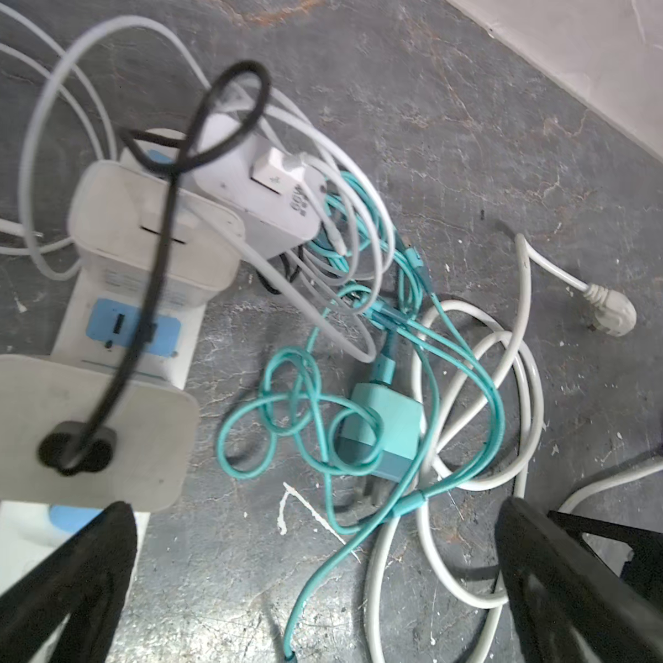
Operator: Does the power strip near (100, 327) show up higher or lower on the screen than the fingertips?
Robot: higher
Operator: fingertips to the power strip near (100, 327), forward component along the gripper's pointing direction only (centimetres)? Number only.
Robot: 7.0
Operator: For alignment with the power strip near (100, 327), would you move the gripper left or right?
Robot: left
